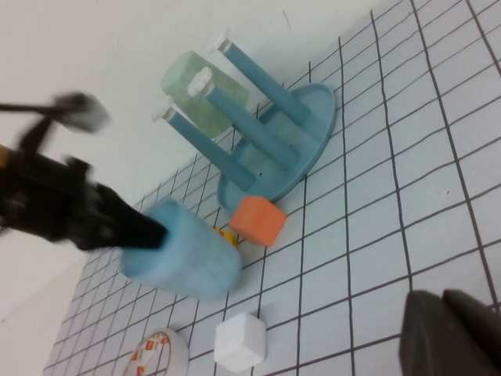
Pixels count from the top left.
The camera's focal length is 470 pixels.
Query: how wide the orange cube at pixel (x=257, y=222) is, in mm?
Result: Maybe 44 millimetres.
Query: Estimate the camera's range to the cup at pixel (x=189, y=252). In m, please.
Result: Around 0.347 metres.
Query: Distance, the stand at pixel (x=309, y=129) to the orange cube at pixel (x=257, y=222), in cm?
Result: Around 12.5 centimetres, point to point.
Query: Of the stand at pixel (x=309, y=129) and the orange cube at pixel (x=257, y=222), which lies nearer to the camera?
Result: The orange cube, it seems.
